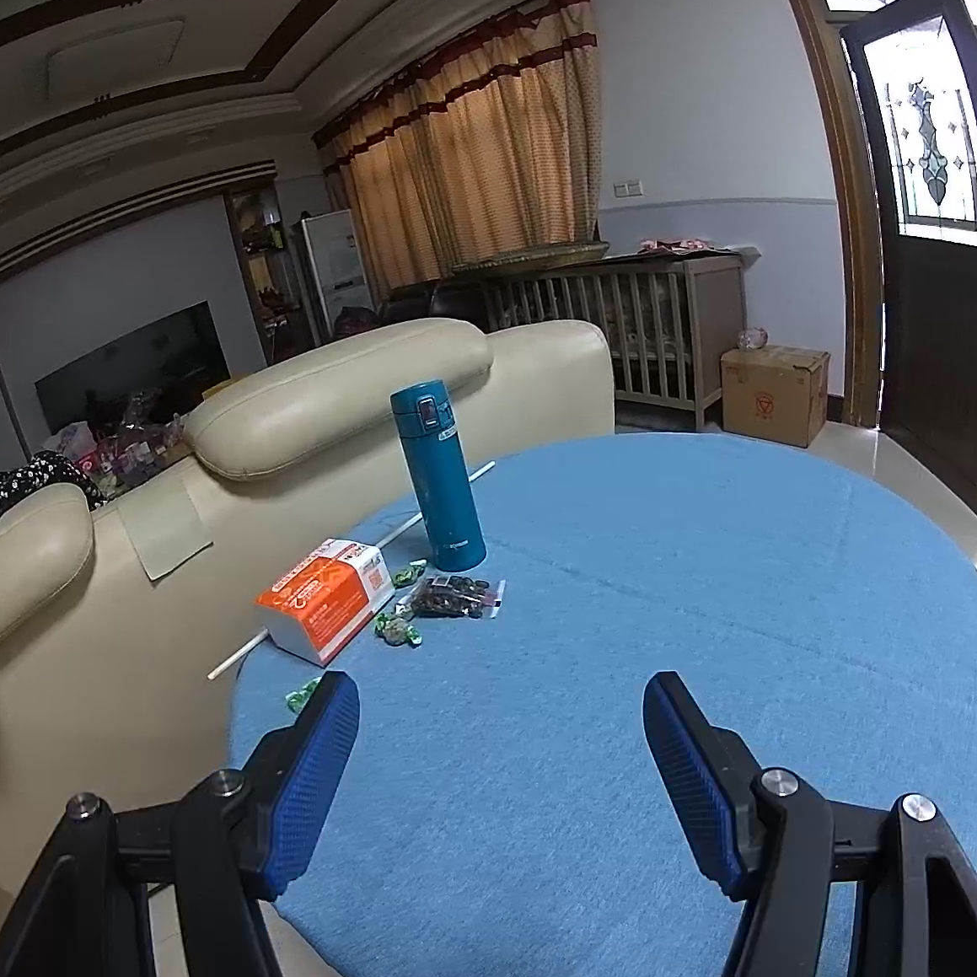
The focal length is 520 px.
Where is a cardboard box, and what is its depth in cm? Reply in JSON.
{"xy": [327, 598], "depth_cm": 49.8}
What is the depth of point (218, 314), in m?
3.57
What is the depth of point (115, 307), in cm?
291.2
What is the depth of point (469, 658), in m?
0.48
